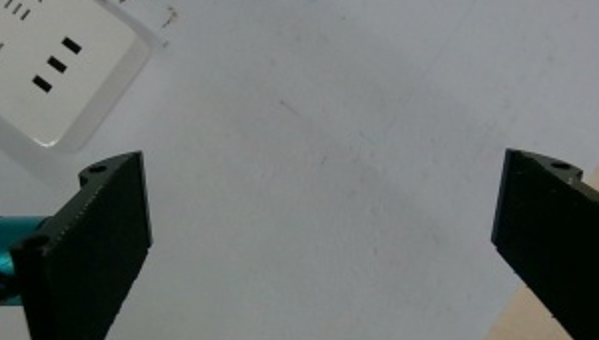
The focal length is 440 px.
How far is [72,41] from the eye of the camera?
0.241 m

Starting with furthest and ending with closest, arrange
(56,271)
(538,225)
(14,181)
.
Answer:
1. (14,181)
2. (538,225)
3. (56,271)

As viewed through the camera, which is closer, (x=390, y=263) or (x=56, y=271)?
(x=56, y=271)

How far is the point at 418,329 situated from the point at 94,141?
23.1 centimetres

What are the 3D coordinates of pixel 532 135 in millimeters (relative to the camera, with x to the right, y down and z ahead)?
(145, -22, 278)

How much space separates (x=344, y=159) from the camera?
27.3cm

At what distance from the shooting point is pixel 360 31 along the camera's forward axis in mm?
277

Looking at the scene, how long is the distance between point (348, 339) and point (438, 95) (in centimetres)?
16.0

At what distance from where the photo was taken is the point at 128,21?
271 mm

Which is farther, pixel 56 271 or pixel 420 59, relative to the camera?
pixel 420 59

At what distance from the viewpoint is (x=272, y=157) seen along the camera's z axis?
10.69 inches

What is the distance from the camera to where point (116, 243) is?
0.275 ft

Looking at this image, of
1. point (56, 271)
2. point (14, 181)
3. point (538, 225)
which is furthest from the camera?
point (14, 181)

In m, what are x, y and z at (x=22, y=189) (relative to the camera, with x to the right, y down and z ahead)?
(-0.175, 0.012, 0.265)

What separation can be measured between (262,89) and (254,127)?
2.5 cm

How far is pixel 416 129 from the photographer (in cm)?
27.6

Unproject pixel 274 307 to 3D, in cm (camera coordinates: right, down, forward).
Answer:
(-1.6, 8.3, 26.8)

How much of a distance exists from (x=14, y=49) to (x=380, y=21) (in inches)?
8.75

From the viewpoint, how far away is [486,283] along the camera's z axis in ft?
0.898

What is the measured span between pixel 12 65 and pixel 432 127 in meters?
0.254

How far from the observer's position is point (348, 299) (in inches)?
10.62

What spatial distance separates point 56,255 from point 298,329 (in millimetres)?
224

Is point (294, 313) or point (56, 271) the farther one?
point (294, 313)
